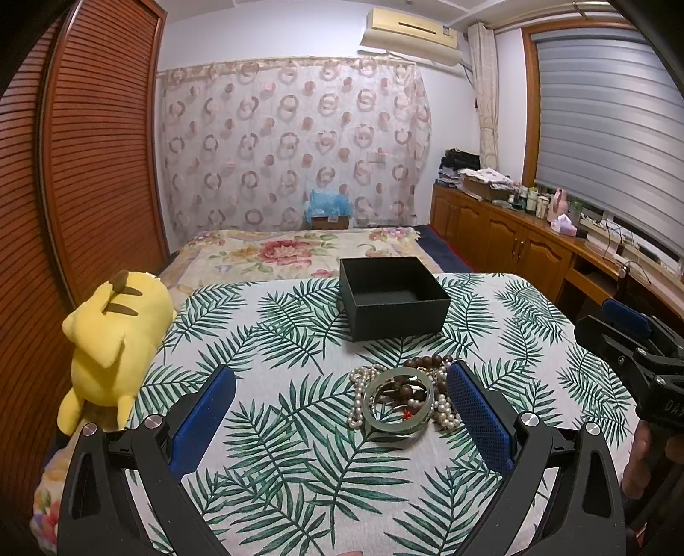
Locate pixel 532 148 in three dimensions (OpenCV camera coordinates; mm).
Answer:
(1458, -1090, 1389)

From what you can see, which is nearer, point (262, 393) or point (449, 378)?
point (449, 378)

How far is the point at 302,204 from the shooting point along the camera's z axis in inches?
83.30

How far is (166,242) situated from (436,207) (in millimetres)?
2157

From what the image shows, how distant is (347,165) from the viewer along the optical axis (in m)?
2.018

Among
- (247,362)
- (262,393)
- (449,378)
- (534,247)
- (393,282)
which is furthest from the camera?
(534,247)

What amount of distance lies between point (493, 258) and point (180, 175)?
8.176 ft

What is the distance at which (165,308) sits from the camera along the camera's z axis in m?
0.600

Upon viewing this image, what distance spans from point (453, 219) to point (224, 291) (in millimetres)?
2016

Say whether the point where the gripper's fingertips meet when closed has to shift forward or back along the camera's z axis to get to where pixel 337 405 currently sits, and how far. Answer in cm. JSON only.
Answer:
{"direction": "forward", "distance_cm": 11.7}

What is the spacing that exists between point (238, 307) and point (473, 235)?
6.034ft

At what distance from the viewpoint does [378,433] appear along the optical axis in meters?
0.220

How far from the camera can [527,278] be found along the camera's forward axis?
4.151ft

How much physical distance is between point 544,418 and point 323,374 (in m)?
0.271

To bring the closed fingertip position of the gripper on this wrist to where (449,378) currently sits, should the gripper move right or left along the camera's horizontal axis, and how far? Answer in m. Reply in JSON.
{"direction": "right", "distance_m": 0.050}

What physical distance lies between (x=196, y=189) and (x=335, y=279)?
6.583 ft

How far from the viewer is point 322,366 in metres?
0.295

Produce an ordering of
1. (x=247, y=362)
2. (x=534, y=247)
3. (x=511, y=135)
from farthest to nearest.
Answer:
1. (x=511, y=135)
2. (x=534, y=247)
3. (x=247, y=362)

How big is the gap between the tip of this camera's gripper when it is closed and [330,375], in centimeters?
16.4

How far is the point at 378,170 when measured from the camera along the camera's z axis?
6.733ft

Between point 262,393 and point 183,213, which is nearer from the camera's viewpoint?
point 262,393

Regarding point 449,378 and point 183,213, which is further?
point 183,213

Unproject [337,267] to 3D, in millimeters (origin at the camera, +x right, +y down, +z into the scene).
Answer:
(-16, -104, 1153)

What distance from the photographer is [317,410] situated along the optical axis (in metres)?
0.243

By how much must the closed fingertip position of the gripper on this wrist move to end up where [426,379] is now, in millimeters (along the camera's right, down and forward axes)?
(82, 50, 102)

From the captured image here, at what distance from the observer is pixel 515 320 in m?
0.365

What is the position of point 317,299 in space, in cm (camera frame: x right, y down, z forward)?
(-3.6, 1.2, 40.9)
